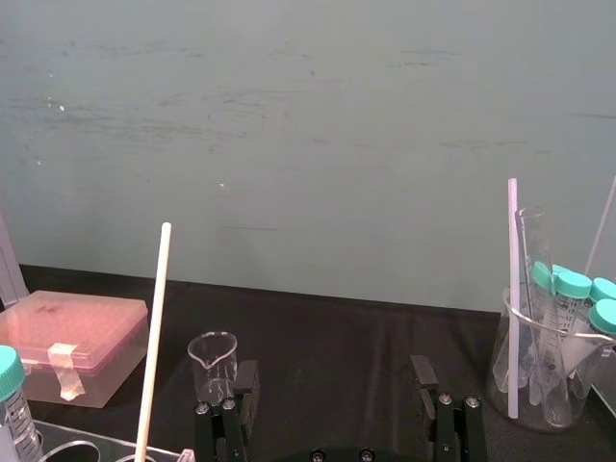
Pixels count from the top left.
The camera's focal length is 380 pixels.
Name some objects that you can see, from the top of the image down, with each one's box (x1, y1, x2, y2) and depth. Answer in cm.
1. small glass beaker: [487, 289, 616, 432], 28.9 cm
2. pink pipette tip box: [0, 291, 148, 407], 28.8 cm
3. small glass beaker: [188, 331, 238, 405], 32.3 cm

